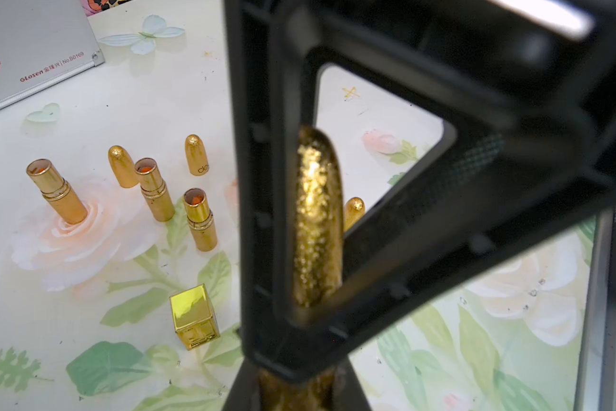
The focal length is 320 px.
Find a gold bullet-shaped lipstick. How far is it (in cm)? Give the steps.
Position in the image: (58, 193)
Opposite edges: (32, 162), (82, 220)
Size in pixels = sqrt((82 - 32)^2 + (220 - 162)^2) = 77 px
Actual size ≈ 6.0 cm
Distance from the camera = focal length * actual size / size in pixels = 320 * 6.0 / 77 = 24.9 cm
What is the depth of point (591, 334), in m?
0.248
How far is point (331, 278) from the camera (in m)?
0.066
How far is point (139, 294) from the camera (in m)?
0.249
